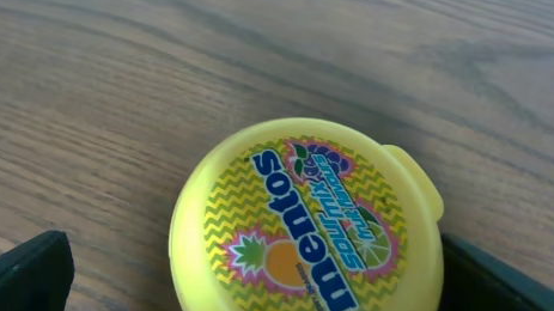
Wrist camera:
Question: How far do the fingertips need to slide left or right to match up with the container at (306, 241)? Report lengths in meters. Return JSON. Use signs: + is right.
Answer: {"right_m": 0.013}

